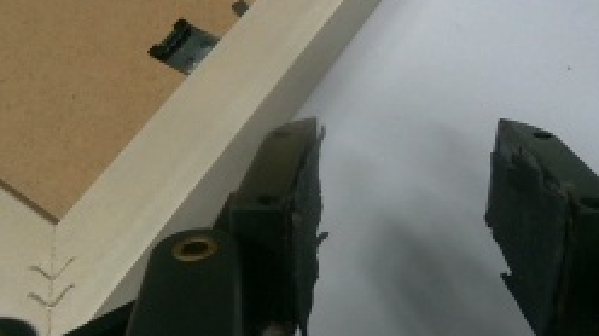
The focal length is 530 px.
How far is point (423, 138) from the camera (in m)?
0.146
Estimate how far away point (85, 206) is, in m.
0.101
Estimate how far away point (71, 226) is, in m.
0.104
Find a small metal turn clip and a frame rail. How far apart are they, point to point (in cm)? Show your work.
Small metal turn clip: at (182, 44), depth: about 14.3 cm
Frame rail: at (327, 8), depth: about 14.6 cm
Offset in the image plane: about 4.1 cm
Depth offset = 14.6 - 14.3 = 0.3 cm
Distance = sqrt(offset in the image plane^2 + depth offset^2) = sqrt(4.1^2 + 0.3^2) = 4.1 cm
